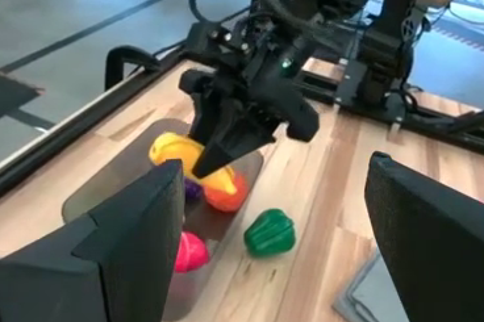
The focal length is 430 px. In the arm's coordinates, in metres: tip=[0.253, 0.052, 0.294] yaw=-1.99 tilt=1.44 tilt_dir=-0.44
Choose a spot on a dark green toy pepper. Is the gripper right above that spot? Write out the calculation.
Dark green toy pepper: pixel (271, 234)
Where the gripper would land: below the picture
Gap right in the picture: about 0.078 m
Gap up in the picture: about 0.244 m
Picture right, in the arm's axes = (cos(yaw), sin(yaw)) = (cos(-1.99), sin(-1.99)) = (-0.407, -0.913)
Picture up, in the arm's axes = (-sin(yaw), cos(yaw)) = (0.913, -0.407)
Move = gap right * picture right + gap up * picture up = 0.078 * (-0.407, -0.913) + 0.244 * (0.913, -0.407) = (0.191, -0.171) m
Goal = tip + move = (0.253, 0.052) + (0.191, -0.171) = (0.444, -0.119) m
Length of the move = sqrt(0.191^2 + (-0.171)^2) = 0.256 m
Lined up (within 0.02 m)? 0.256 >= 0.02, so no
